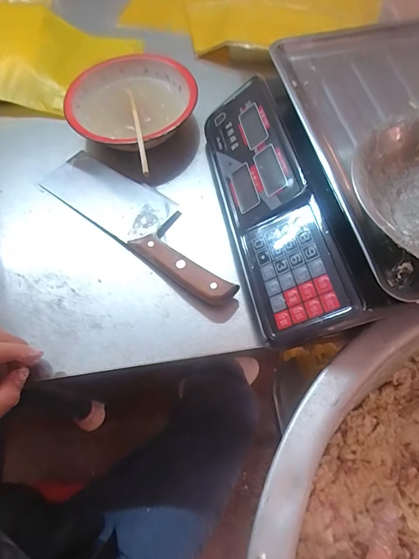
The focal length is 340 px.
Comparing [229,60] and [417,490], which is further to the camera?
[229,60]

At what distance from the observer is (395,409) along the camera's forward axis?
16.54 inches

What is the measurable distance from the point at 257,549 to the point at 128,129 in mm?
487

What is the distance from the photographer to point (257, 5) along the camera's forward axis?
1.845 ft

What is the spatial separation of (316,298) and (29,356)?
27.4cm

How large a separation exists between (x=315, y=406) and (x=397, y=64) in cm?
38.8

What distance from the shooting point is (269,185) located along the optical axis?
1.204ft

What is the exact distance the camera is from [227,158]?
417 mm

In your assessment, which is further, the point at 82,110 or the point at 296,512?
the point at 82,110

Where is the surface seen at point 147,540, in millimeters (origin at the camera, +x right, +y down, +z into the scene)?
(-77, 324, 425)

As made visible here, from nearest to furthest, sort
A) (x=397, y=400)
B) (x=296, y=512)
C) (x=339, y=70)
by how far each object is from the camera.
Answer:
(x=296, y=512), (x=339, y=70), (x=397, y=400)

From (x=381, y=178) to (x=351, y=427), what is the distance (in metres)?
0.29

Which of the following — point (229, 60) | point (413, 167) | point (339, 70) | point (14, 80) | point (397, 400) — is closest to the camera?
point (413, 167)

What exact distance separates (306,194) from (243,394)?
0.40 metres

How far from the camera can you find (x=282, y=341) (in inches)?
12.63

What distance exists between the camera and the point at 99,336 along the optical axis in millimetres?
371

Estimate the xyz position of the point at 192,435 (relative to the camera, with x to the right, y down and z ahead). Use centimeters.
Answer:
(-2.6, 24.3, 53.4)

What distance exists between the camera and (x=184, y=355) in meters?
0.36

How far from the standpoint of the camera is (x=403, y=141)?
0.980 ft

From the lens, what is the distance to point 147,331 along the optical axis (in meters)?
0.37

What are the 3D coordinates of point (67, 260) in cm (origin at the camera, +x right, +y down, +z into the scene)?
(-18.8, -2.6, 45.4)

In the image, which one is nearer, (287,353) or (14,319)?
(14,319)

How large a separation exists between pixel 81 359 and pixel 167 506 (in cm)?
25.1
